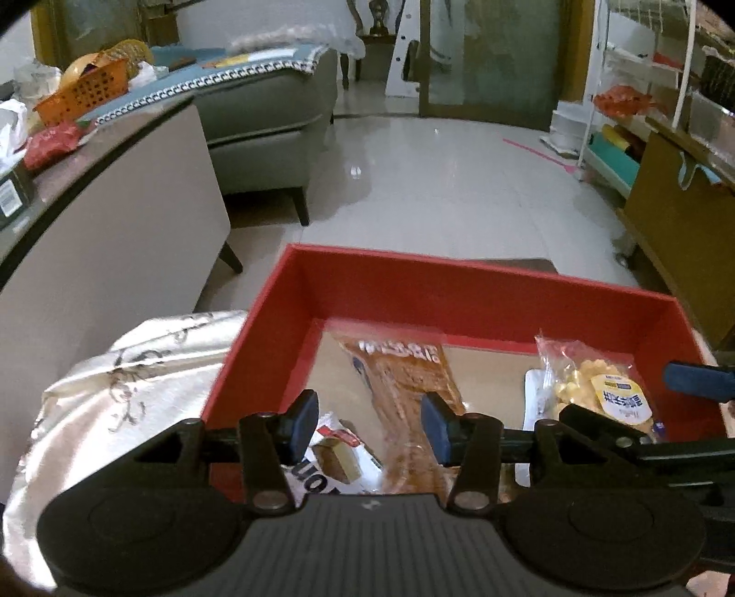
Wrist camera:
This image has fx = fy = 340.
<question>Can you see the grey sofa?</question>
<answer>Yep.</answer>
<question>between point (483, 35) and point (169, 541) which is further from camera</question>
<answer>point (483, 35)</answer>
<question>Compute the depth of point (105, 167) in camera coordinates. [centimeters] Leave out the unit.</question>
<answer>25.7</answer>
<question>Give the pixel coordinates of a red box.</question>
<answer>(483, 290)</answer>
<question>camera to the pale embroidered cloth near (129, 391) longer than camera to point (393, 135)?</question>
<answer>Nope.</answer>
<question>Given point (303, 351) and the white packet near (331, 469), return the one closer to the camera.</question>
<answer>white packet near (331, 469)</answer>
